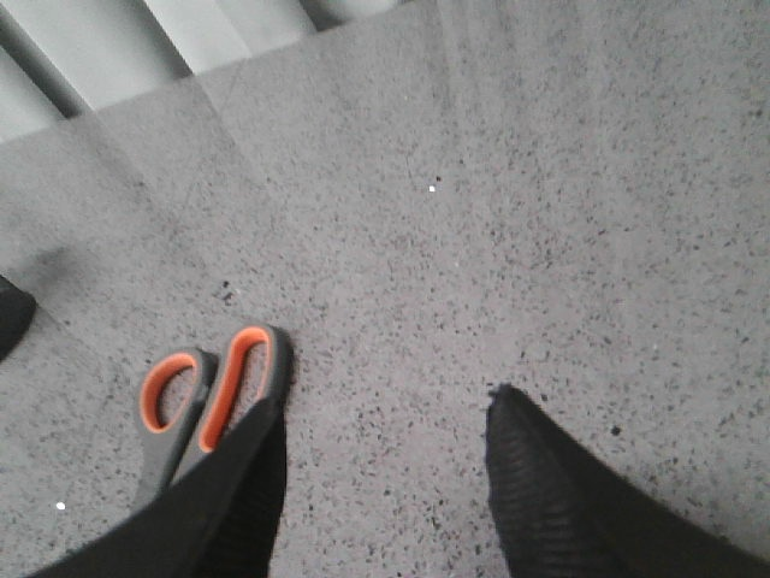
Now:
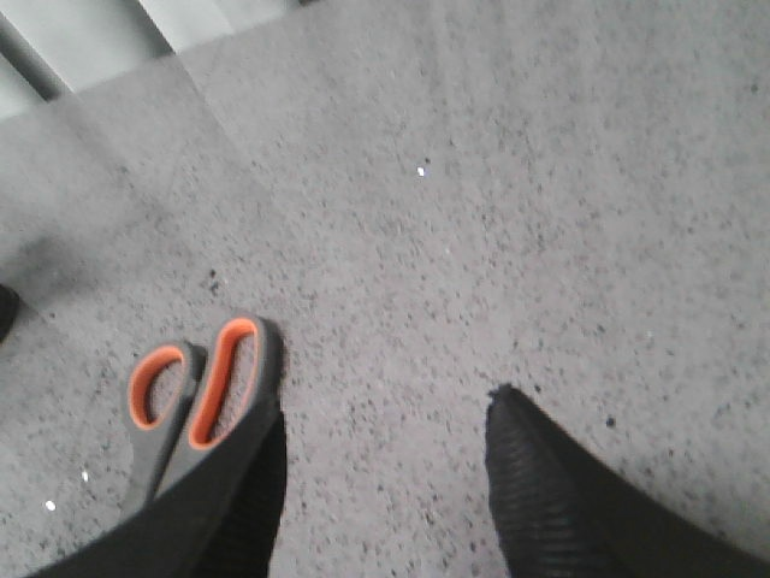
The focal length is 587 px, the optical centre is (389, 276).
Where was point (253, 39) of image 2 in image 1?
[270, 62]
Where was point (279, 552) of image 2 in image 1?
[284, 553]
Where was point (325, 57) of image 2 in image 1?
[340, 80]
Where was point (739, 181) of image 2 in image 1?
[743, 201]
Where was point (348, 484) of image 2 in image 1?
[355, 489]
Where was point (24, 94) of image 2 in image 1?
[45, 112]
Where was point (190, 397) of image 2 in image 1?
[201, 403]
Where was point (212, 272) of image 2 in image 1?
[225, 283]
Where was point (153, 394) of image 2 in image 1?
[165, 399]
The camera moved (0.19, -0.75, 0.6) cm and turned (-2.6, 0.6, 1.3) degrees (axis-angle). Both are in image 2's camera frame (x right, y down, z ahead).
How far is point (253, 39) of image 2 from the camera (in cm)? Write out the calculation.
Same point in image 1: (270, 62)
Lens distortion: small
With the camera's turn undone = (270, 62) rotated by (2.6, -0.6, -1.3) degrees = (256, 34)
Disparity in y = 34 - 39 = -5 px, too small to triangulate
Depth ≈ 51.8 cm
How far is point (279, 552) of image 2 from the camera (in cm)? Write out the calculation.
Same point in image 1: (284, 553)
Lens distortion: small
With the camera's turn undone = (284, 553) rotated by (2.6, -0.6, -1.3) degrees = (286, 524)
Disparity in y = 524 - 552 = -28 px
Pixels from centre = 524 - 276 = 248 px
Depth = (focal length × move down - pixels from centre × move ahead) / disparity = (587 × (-0.75) - 248 × 0.6) / (-28) = (-440.25 - 148.8) / (-28) = -589.05 / (-28) = 21.0 cm
